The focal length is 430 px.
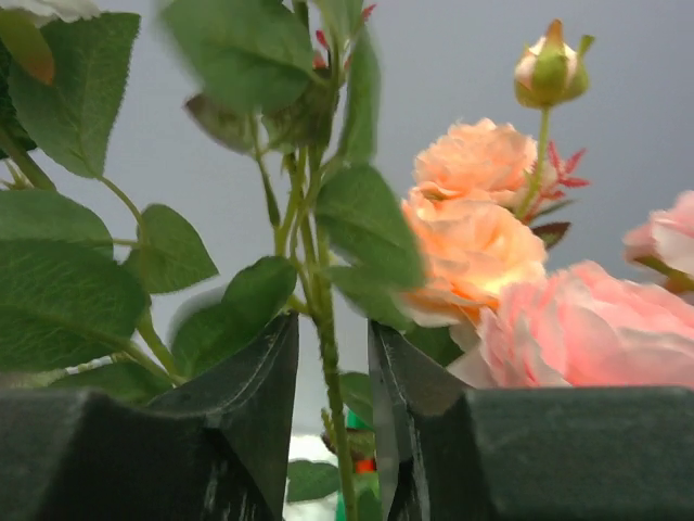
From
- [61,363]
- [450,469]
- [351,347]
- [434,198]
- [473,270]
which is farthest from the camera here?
[351,347]

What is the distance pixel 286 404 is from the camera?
0.360ft

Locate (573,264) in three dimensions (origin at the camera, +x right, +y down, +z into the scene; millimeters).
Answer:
(287, 2, 543)

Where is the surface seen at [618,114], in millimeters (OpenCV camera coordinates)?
(309, -171, 485)

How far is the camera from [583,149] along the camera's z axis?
19.64 inches

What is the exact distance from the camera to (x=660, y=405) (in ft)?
0.11

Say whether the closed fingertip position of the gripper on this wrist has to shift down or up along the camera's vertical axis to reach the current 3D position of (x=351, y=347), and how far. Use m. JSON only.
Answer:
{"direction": "down", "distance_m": 0.100}

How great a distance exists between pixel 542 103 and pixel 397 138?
0.34 m

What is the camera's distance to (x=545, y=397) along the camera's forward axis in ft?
0.11

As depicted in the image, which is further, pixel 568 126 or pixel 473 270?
pixel 568 126

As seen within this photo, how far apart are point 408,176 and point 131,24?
0.43 metres

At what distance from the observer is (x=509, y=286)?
0.14 meters

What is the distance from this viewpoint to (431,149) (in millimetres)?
200

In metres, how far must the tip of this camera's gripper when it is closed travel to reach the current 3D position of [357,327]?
0.45

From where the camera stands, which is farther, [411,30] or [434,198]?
[411,30]

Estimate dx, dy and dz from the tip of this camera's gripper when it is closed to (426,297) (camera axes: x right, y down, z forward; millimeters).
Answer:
(34, -7, 6)

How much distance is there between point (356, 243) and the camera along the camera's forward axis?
0.401 ft

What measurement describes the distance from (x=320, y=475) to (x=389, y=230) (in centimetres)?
16.5

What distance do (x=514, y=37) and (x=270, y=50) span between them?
1.498 feet

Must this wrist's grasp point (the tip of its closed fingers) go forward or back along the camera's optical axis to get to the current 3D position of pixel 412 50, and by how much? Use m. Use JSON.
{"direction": "forward", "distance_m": 0.324}

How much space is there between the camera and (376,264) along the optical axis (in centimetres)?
12.3

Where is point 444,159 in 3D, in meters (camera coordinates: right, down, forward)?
(0.042, -0.047, 0.191)

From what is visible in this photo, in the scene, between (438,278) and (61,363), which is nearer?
(61,363)

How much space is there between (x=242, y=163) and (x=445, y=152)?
1.248ft

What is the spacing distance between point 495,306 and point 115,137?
526 millimetres

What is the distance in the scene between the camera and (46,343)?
0.326ft

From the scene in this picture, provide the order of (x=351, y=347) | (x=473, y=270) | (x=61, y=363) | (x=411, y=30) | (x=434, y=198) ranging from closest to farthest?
(x=61, y=363) → (x=473, y=270) → (x=434, y=198) → (x=411, y=30) → (x=351, y=347)
